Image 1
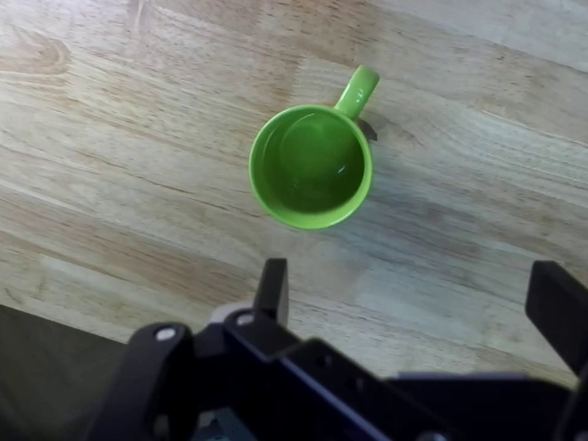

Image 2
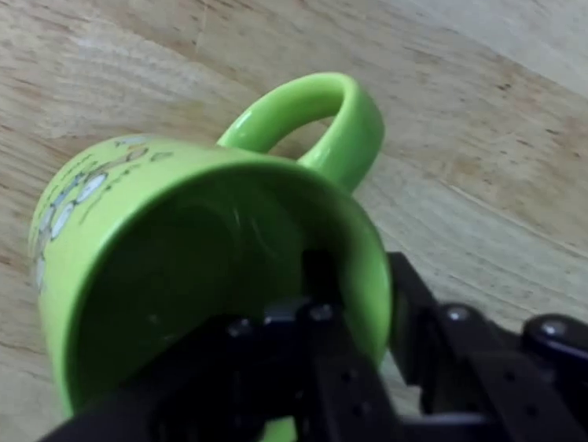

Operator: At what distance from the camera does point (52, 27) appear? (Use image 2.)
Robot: ~21.1 cm
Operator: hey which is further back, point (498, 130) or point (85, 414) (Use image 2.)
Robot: point (498, 130)
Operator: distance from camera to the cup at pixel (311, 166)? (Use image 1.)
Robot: ~40.0 cm
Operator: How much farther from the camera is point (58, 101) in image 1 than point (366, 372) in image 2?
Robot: 32.4 cm
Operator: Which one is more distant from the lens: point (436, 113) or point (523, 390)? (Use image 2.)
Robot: point (436, 113)
